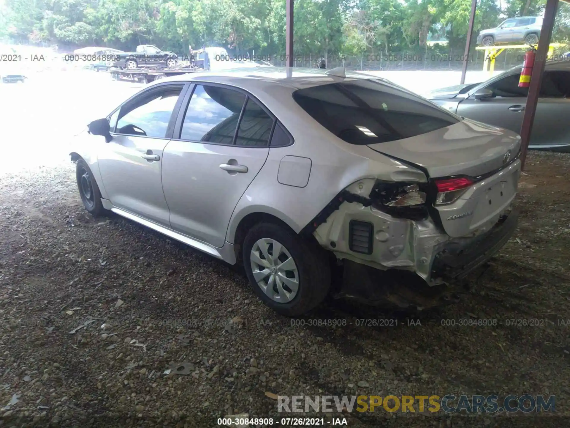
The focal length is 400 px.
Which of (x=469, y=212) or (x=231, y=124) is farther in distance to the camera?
(x=231, y=124)

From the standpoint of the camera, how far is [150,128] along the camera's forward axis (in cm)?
348

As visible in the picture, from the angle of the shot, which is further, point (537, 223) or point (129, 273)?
point (537, 223)

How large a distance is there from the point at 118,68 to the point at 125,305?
9364 mm

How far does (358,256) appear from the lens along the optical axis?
226cm

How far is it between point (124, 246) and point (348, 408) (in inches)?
107

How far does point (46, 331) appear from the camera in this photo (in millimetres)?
2693

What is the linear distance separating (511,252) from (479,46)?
1062 cm

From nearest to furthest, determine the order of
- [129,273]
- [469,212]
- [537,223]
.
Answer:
1. [469,212]
2. [129,273]
3. [537,223]

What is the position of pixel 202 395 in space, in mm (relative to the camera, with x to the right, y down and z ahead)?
(-442, 971, 2158)

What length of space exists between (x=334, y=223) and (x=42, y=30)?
10.3m

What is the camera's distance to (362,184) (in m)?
2.13

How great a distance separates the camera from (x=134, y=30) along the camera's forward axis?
30.9 feet

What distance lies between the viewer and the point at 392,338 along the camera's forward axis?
2559 millimetres

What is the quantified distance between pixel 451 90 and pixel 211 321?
6.66m

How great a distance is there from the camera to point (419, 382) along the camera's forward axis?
221 cm

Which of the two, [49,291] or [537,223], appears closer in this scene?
[49,291]

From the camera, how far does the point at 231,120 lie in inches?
112

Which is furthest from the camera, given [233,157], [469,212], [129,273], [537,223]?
[537,223]

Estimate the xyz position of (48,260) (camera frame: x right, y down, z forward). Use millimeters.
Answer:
(-2158, 421, 3668)

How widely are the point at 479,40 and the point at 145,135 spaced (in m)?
11.8

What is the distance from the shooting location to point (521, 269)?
3.27m

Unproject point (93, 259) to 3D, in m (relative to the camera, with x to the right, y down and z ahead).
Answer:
(-1.75, 0.41, 3.68)
